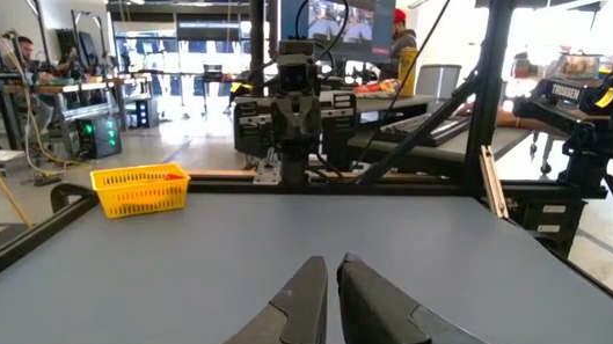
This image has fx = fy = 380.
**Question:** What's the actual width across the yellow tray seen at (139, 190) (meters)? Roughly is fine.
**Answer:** 0.14 meters

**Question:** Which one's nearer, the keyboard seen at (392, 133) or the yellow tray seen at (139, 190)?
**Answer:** the yellow tray

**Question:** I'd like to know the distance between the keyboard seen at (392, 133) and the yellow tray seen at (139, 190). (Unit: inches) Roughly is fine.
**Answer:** 23 inches

